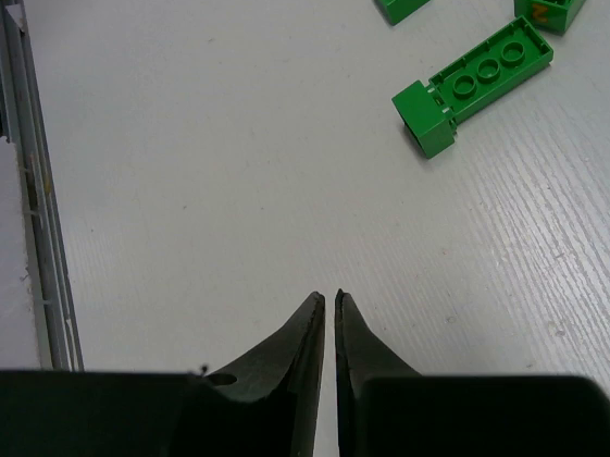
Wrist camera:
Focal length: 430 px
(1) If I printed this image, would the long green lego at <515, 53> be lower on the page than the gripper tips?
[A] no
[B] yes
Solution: [A] no
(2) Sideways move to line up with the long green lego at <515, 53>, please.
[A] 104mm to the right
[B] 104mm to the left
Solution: [A] 104mm to the right
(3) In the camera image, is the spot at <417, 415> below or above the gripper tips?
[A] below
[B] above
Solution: [A] below
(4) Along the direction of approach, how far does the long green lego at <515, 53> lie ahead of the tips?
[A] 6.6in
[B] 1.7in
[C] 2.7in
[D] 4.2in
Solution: [A] 6.6in
